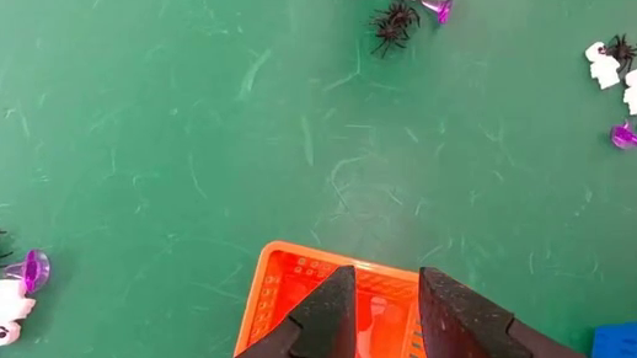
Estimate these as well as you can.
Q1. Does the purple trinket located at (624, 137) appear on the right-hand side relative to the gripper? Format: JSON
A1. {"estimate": true}

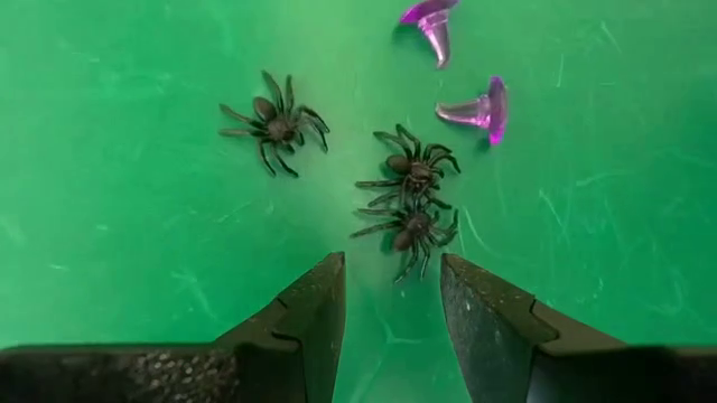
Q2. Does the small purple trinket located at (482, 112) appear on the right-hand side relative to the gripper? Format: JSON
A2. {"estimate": true}

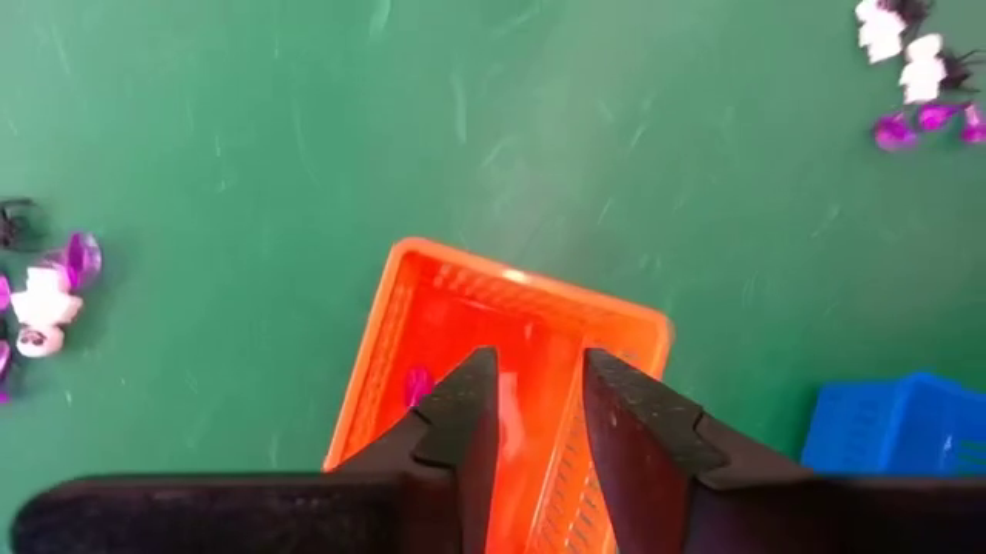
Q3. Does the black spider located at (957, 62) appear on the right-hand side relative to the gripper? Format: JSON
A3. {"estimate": true}

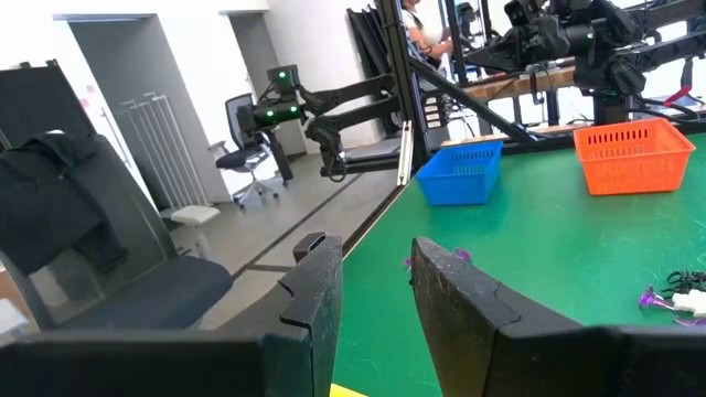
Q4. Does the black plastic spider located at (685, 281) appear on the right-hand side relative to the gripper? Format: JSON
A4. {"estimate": true}

